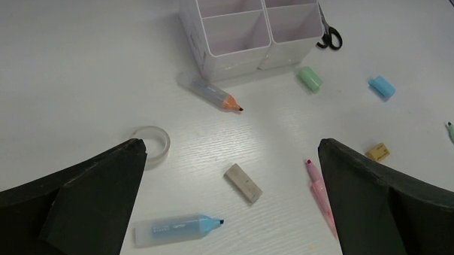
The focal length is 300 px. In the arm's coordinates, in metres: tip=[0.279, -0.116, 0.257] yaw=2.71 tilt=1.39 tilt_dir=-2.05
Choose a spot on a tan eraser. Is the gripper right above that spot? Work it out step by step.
Tan eraser: at (234, 174)
Spot straight below the gripper: (192, 216)
Error right in the image ≈ 0.051 m
Error up in the image ≈ 0.054 m
Image right, in the arm's axes = (cos(yaw), sin(yaw)) = (cos(2.71), sin(2.71)) = (-0.908, 0.418)
Image up, in the arm's axes = (-sin(yaw), cos(yaw)) = (-0.418, -0.908)
Move = error right * image right + error up * image up = 0.051 * (-0.908, 0.418) + 0.054 * (-0.418, -0.908) = (-0.069, -0.028) m
New position = tip + move = (0.279, -0.116) + (-0.069, -0.028) = (0.210, -0.144) m
Length of the move = sqrt((-0.069)^2 + (-0.028)^2) = 0.074 m
Lined up (within 0.02 m)? 0.074 >= 0.02, so no
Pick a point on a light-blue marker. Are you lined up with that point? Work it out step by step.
Light-blue marker: at (155, 232)
Spot straight below the gripper: (192, 216)
Error right in the image ≈ -0.040 m
Error up in the image ≈ -0.018 m
Image right, in the arm's axes = (cos(yaw), sin(yaw)) = (cos(2.71), sin(2.71)) = (-0.908, 0.418)
Image up, in the arm's axes = (-sin(yaw), cos(yaw)) = (-0.418, -0.908)
Move = error right * image right + error up * image up = -0.040 * (-0.908, 0.418) + (-0.018) * (-0.418, -0.908) = (0.044, 0.000) m
New position = tip + move = (0.279, -0.116) + (0.044, 0.000) = (0.323, -0.116) m
Length of the move = sqrt(0.044^2 + 0.000^2) = 0.044 m
Lined up (within 0.02 m)? 0.044 >= 0.02, so no
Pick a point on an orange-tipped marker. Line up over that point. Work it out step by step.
Orange-tipped marker: at (189, 80)
Spot straight below the gripper: (192, 216)
Error right in the image ≈ -0.019 m
Error up in the image ≈ 0.189 m
Image right, in the arm's axes = (cos(yaw), sin(yaw)) = (cos(2.71), sin(2.71)) = (-0.908, 0.418)
Image up, in the arm's axes = (-sin(yaw), cos(yaw)) = (-0.418, -0.908)
Move = error right * image right + error up * image up = -0.019 * (-0.908, 0.418) + 0.189 * (-0.418, -0.908) = (-0.062, -0.180) m
New position = tip + move = (0.279, -0.116) + (-0.062, -0.180) = (0.217, -0.296) m
Length of the move = sqrt((-0.062)^2 + (-0.180)^2) = 0.190 m
Lined up before the move (within 0.02 m)? 0.190 >= 0.02, so no
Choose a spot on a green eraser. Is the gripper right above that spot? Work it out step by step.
Green eraser: at (308, 77)
Spot straight below the gripper: (192, 216)
Error right in the image ≈ 0.169 m
Error up in the image ≈ 0.219 m
Image right, in the arm's axes = (cos(yaw), sin(yaw)) = (cos(2.71), sin(2.71)) = (-0.908, 0.418)
Image up, in the arm's axes = (-sin(yaw), cos(yaw)) = (-0.418, -0.908)
Move = error right * image right + error up * image up = 0.169 * (-0.908, 0.418) + 0.219 * (-0.418, -0.908) = (-0.245, -0.128) m
New position = tip + move = (0.279, -0.116) + (-0.245, -0.128) = (0.034, -0.244) m
Length of the move = sqrt((-0.245)^2 + (-0.128)^2) = 0.276 m
Lined up (within 0.02 m)? 0.276 >= 0.02, so no
